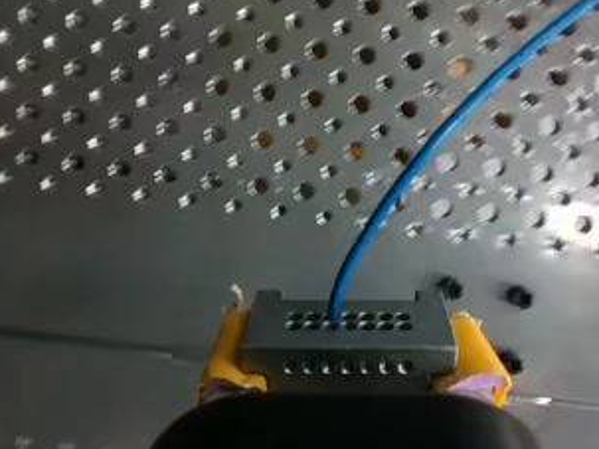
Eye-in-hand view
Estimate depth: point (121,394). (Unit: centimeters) 27.7 centimeters
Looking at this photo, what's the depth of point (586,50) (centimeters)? 24.1 centimeters
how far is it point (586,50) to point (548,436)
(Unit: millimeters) 168 millimeters
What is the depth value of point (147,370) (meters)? 0.275 meters
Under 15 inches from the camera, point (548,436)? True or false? true
